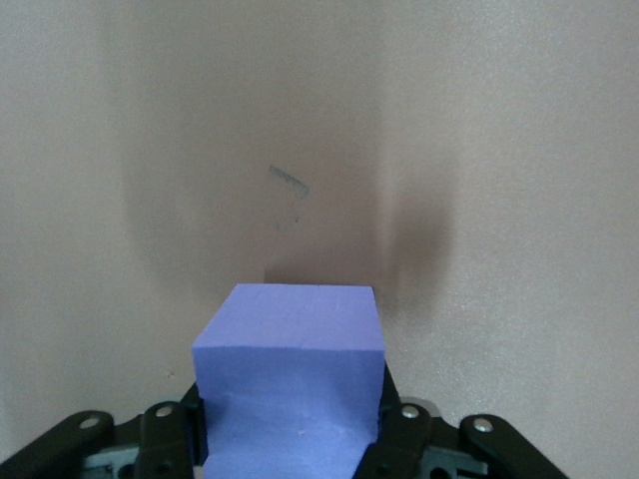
Identify the one closer to the camera: the purple block at (290, 383) or the spot at pixel (19, 80).
=> The purple block at (290, 383).
How far into the scene is the spot at pixel (18, 374), counting from the camera?
=> Approx. 8.6 in.
Which object, the spot at pixel (354, 222) or the spot at pixel (22, 315), has more distance to the camera?
=> The spot at pixel (22, 315).
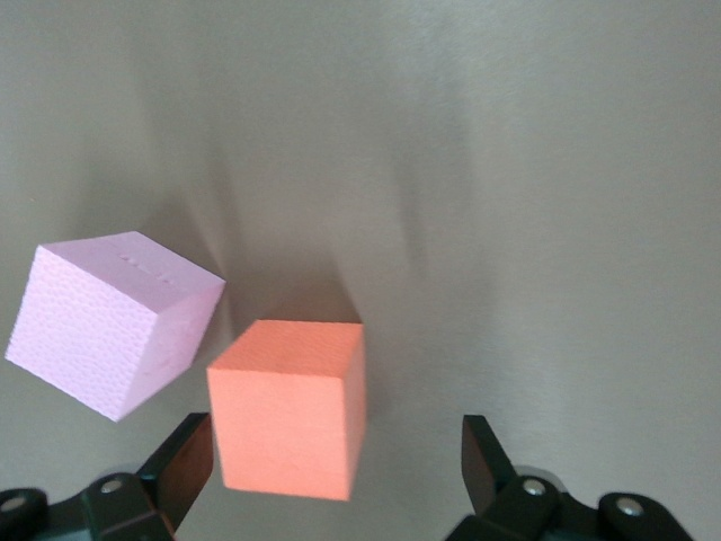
Identify the one closer to the camera: the spot at pixel (447, 298) or the orange cube at (290, 422).
=> The orange cube at (290, 422).
How far into the scene is the spot at pixel (512, 169), counting from the camera?
=> Approx. 8.2 in.
Which object, the spot at pixel (587, 32) or the spot at pixel (595, 400), has more distance to the camera?
=> The spot at pixel (595, 400).
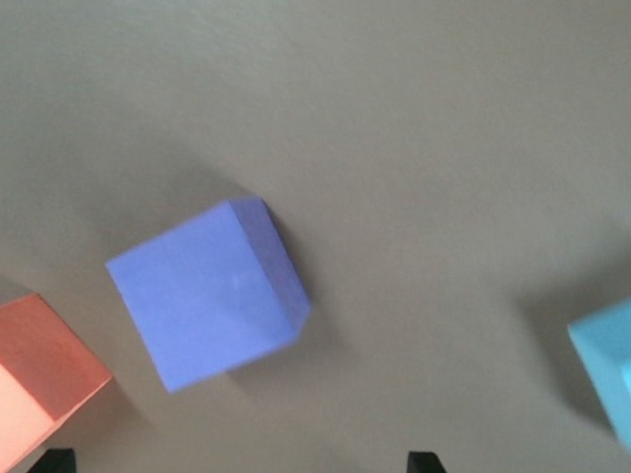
Identify the one closer to the camera: the purple cube at (212, 294) or the spot at pixel (100, 38).
=> The purple cube at (212, 294).
How far into the scene is the spot at pixel (109, 52), counting from the camera?
=> Approx. 10.8 in.
Which object, the spot at pixel (209, 272) or the spot at pixel (546, 368), has more distance to the camera?
=> The spot at pixel (546, 368).
